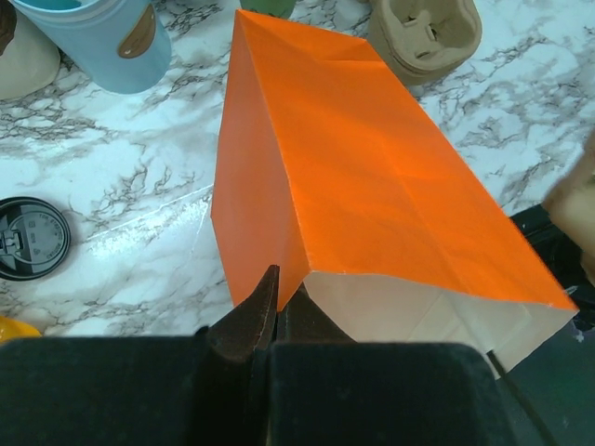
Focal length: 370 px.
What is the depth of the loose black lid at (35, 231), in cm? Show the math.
True size ≈ 8.9 cm
Edges: (35, 198), (35, 279)
Size in pixels = 279 - 198 = 81 px
Depth = focal length · true size / size in pixels = 370 · 8.9 / 81 = 40.7 cm
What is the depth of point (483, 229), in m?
0.17
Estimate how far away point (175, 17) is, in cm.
43.6
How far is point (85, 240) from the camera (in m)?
0.42
